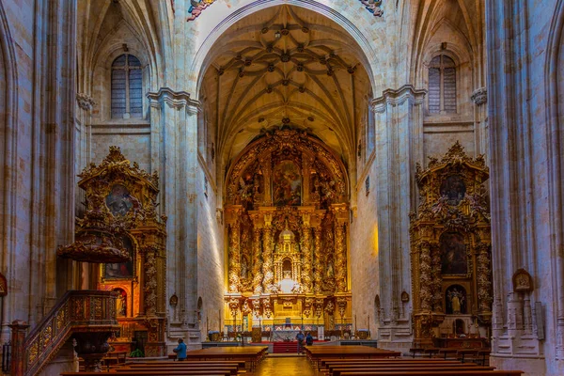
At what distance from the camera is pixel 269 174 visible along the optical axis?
160 ft

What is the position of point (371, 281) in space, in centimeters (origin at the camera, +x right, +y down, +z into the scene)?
(420, 438, 3562)

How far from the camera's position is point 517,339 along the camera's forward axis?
16062 mm

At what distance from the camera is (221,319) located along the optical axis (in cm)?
4391

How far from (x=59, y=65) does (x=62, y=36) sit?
71 centimetres

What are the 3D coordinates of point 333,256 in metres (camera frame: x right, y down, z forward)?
(3.21, 4.27, 47.69)

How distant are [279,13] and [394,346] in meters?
15.9

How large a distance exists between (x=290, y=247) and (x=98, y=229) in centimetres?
3166

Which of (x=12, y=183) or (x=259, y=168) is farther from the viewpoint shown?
(x=259, y=168)

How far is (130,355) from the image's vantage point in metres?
27.2

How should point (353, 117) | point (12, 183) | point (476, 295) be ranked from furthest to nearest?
point (353, 117), point (476, 295), point (12, 183)

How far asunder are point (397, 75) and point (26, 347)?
859 inches

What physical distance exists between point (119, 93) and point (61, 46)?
48.6ft

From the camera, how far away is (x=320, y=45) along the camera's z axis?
37.7m

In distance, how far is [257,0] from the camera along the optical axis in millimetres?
33250

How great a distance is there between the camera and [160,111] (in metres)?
30.3

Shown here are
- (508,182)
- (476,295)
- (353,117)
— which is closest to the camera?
(508,182)

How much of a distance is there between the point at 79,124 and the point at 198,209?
25.3ft

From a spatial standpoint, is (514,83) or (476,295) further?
(476,295)

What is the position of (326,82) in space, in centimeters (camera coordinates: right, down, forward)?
(245, -580, 4175)

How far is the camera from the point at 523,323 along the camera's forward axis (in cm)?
1600

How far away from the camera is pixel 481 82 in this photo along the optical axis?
30.0m

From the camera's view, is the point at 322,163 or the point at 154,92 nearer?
the point at 154,92
